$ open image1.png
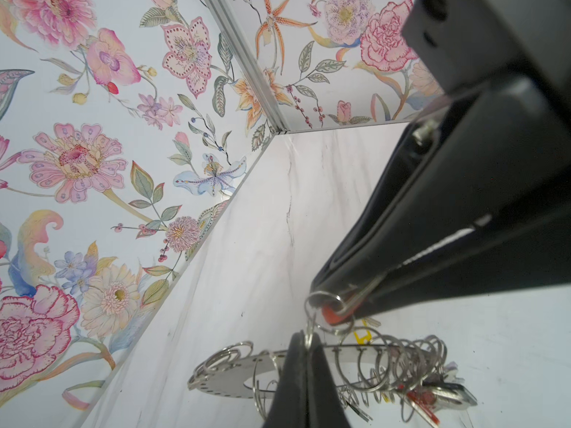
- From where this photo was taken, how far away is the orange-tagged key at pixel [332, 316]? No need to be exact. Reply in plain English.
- Somewhere near 81 mm.
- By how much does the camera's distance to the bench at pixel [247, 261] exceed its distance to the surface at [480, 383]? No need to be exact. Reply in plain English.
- Looks like 286 mm.
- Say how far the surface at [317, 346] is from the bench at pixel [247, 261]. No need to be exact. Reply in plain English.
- approx 477 mm
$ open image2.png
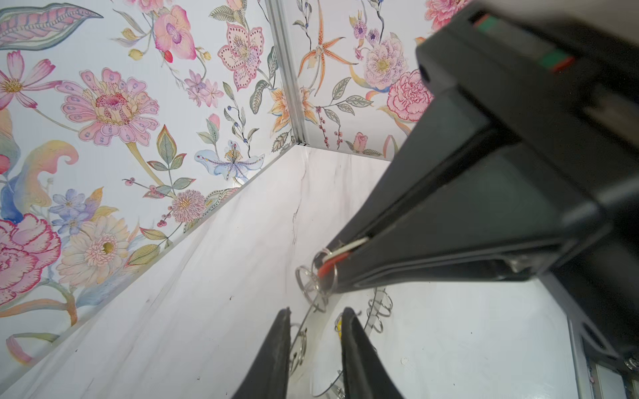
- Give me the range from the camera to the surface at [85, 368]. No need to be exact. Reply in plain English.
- Depth: 368 mm.
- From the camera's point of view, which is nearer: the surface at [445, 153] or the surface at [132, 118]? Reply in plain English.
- That's the surface at [445, 153].
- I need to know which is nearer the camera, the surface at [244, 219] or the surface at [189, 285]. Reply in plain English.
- It looks like the surface at [189, 285] is nearer.
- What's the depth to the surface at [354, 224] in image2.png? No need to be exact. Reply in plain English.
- Close to 86 mm.
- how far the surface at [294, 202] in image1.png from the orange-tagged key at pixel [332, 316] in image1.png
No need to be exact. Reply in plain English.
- ~515 mm
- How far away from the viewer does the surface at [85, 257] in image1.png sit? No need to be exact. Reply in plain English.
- It's roughly 535 mm from the lens.
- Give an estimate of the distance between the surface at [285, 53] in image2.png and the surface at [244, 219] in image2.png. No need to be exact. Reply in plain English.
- Straight line: 525 mm.
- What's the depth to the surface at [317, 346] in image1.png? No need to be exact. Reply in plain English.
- Around 84 mm.
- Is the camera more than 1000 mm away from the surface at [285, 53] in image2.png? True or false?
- false
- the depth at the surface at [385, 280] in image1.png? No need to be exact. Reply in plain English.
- Roughly 71 mm from the viewpoint.
